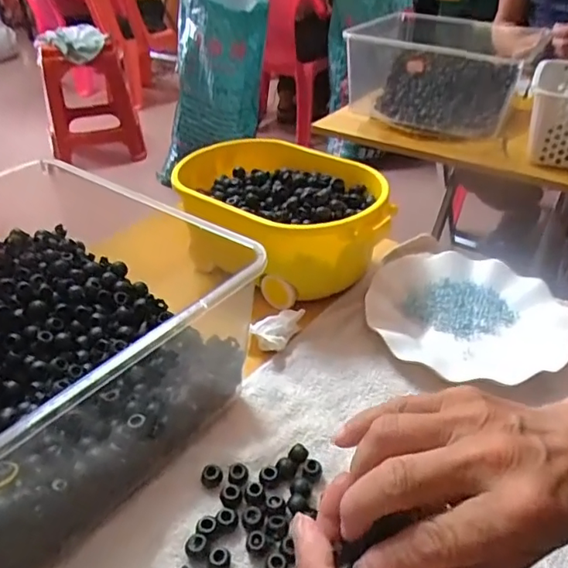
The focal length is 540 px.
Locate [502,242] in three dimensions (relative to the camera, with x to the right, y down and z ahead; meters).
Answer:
(0.598, -0.113, 1.470)

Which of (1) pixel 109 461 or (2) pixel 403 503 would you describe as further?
(1) pixel 109 461

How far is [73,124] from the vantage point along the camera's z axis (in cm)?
220.0

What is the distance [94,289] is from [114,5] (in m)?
2.31

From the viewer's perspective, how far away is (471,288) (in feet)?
1.81

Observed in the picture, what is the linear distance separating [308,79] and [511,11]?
797 millimetres

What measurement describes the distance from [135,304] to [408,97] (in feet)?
2.46

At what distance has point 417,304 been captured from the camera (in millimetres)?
539

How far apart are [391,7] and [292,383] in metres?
1.70

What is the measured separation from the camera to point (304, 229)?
48.0cm

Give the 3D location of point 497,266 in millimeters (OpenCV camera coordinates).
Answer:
(225, -18, 565)

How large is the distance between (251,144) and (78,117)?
1781mm

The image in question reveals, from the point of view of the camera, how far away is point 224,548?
0.35m

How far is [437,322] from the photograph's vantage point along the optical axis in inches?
20.80

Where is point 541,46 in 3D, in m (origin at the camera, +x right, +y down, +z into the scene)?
(0.530, -0.489, 1.108)

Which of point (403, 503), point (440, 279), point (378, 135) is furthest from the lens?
point (378, 135)

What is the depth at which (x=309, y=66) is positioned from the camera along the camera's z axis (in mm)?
2112

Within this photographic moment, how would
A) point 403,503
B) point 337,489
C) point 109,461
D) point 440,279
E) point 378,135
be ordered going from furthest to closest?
point 378,135
point 440,279
point 109,461
point 337,489
point 403,503

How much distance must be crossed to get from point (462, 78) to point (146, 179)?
1413mm

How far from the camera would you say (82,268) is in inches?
19.29

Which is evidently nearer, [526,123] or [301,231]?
[301,231]

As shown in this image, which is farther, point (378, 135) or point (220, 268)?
point (378, 135)

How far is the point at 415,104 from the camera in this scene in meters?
1.03
